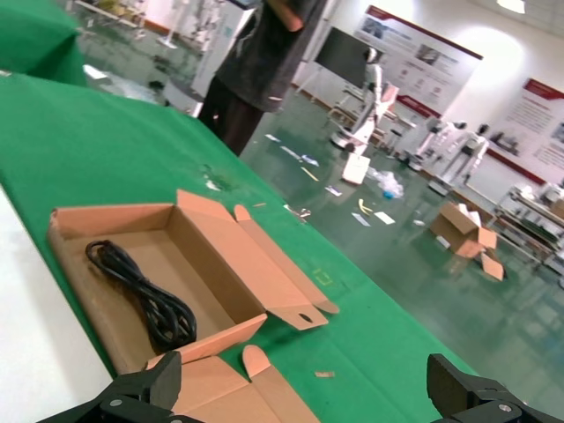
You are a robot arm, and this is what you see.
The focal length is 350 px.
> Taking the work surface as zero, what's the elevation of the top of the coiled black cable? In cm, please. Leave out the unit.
4
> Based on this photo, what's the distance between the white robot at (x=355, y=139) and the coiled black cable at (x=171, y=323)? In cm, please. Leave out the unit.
510
